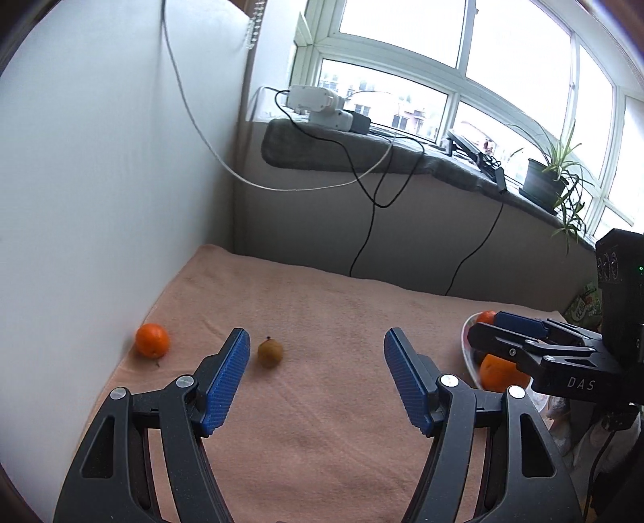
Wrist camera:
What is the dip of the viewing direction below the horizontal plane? 35°
